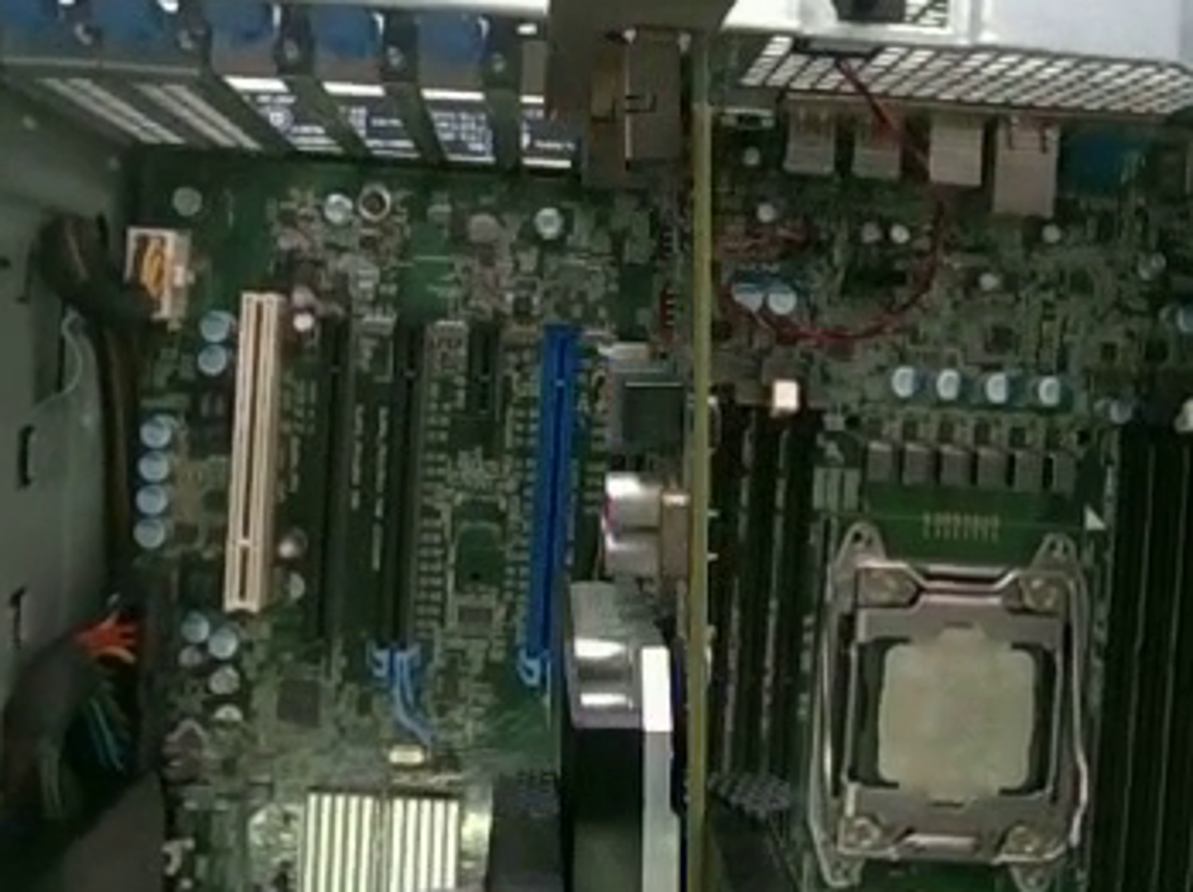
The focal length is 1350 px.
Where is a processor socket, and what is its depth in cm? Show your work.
Pixel: (948, 753)
Edge pixels: (946, 565), (946, 859)
Apparent size = 859 - 565 = 294 px
Real size ≈ 8.3 cm
Distance from the camera = focal length * real size / apparent size = 1350 * 8.3 / 294 = 38.1 cm
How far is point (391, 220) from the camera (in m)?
0.375
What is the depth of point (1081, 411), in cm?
38.0
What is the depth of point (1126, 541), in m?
0.379
